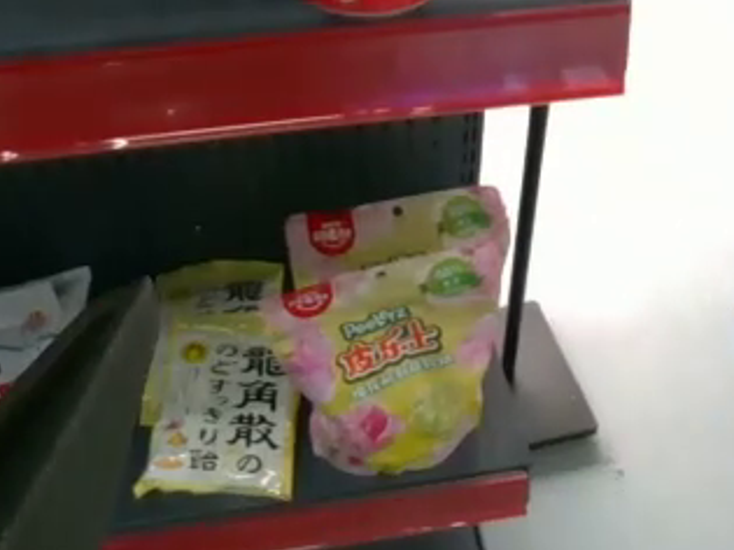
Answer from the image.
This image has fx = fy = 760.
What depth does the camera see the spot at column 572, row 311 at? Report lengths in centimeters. 148.7 centimeters
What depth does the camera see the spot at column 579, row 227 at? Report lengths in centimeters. 163.3 centimeters
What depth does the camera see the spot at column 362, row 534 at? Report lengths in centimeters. 65.0 centimeters
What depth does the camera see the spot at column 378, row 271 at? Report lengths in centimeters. 53.4 centimeters
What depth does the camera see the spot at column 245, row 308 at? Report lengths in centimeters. 76.3 centimeters
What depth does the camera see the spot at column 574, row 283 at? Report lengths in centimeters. 153.2 centimeters
